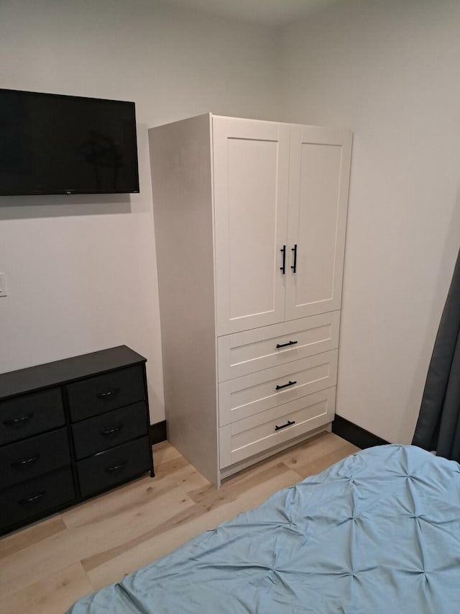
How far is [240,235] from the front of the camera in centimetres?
219

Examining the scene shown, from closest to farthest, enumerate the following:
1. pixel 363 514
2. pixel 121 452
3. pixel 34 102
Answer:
1. pixel 363 514
2. pixel 34 102
3. pixel 121 452

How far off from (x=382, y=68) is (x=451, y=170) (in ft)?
2.25

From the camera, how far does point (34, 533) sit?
2158mm

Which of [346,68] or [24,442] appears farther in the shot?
[346,68]

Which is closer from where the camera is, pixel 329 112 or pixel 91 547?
pixel 91 547

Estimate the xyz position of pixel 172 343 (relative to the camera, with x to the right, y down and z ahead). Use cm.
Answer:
(-36, 22, 267)

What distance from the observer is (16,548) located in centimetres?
207

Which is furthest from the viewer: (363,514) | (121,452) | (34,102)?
(121,452)

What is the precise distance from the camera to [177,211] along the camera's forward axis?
235 centimetres

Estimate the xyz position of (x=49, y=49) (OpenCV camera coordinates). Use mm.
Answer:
(-872, -1241, 2102)

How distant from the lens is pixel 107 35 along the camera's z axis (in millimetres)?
2250

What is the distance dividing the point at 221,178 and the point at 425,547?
1644 millimetres

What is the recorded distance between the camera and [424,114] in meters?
2.15

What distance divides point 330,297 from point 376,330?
33 cm

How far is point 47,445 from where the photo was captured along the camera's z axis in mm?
2129

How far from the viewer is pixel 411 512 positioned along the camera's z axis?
1.41 m

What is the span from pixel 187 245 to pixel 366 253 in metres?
1.06

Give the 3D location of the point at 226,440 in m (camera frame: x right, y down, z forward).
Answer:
(-0.02, 0.74, 2.41)

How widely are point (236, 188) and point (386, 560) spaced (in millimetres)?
1618

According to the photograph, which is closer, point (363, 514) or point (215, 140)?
point (363, 514)

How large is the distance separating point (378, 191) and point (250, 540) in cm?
192

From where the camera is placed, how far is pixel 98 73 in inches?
89.0
